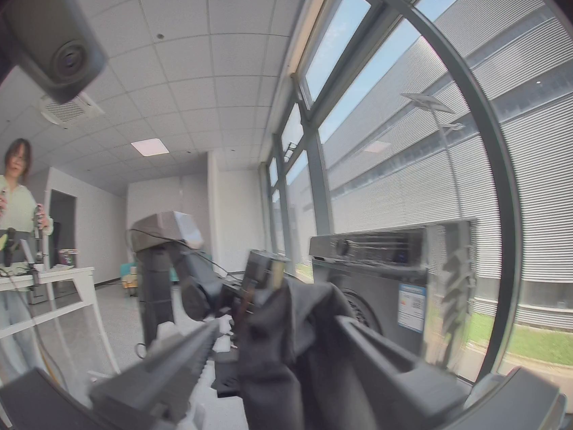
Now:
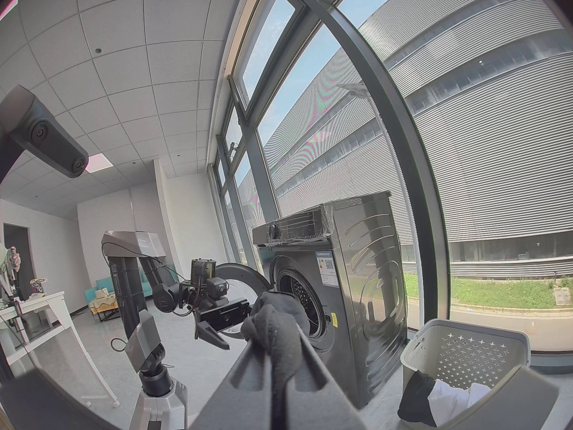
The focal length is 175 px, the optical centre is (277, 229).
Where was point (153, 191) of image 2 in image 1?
[203, 182]
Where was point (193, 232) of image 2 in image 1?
[237, 227]
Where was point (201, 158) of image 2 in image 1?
[255, 155]
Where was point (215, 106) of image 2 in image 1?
[275, 104]
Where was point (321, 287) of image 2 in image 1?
[392, 326]
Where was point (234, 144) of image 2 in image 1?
[292, 144]
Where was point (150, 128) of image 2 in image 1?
[208, 120]
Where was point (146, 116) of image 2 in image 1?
[205, 107]
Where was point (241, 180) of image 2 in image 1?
[290, 182]
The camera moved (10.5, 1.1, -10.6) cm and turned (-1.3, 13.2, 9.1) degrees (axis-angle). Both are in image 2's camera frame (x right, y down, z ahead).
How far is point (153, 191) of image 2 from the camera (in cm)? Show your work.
Same point in image 1: (203, 182)
Lens distortion: too large to triangulate
Estimated depth ≈ 436.9 cm
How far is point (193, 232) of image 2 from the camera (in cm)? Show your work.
Same point in image 1: (237, 227)
Lens distortion: small
Corrected for the turn = (237, 227) rotated by (1.3, -13.2, -9.1) degrees = (191, 233)
Disparity in x = 191 - 193 = -2 px, too small to triangulate
Estimated depth ≈ 453.0 cm
